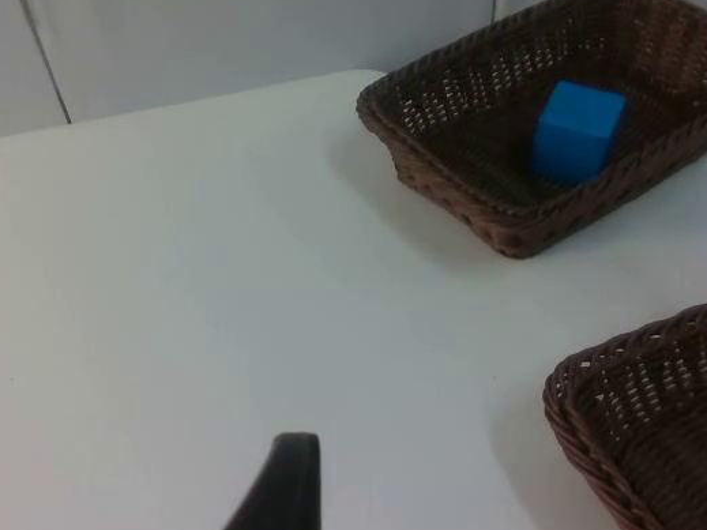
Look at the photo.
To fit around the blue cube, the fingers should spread 5.2 cm.
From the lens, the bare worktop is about 59.9 cm away.
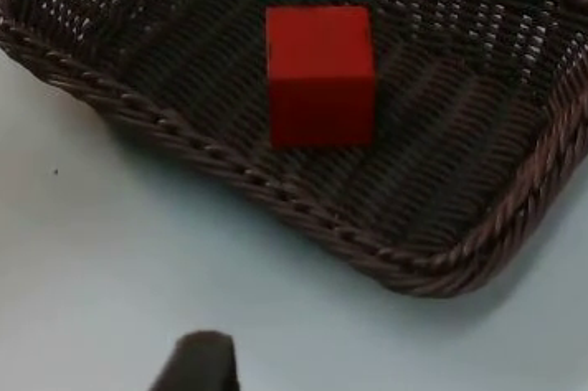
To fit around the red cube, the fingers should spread 4.9 cm.
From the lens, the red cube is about 46.1 cm away.
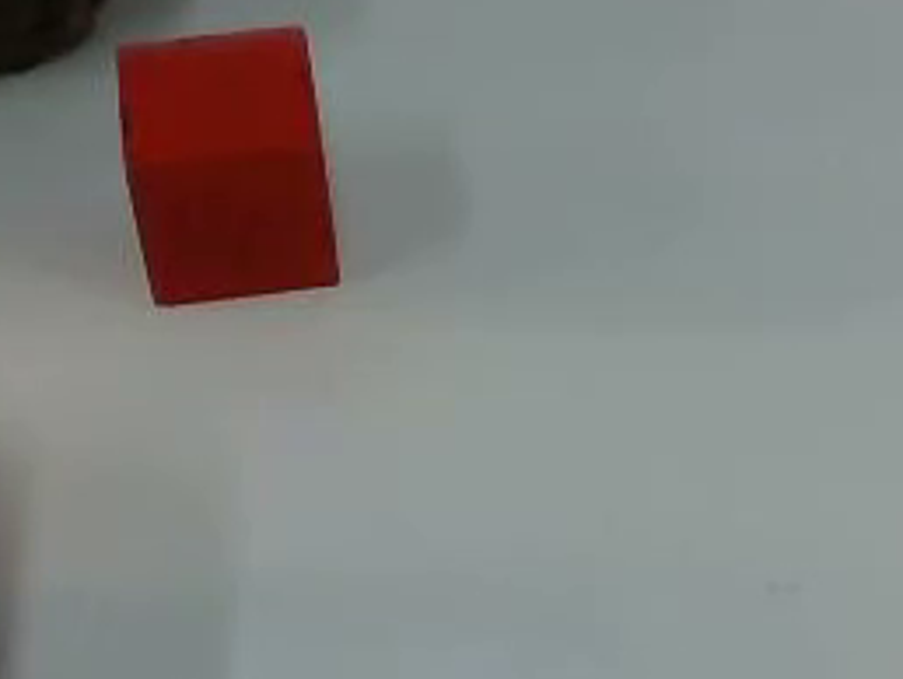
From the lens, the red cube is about 52.4 cm away.
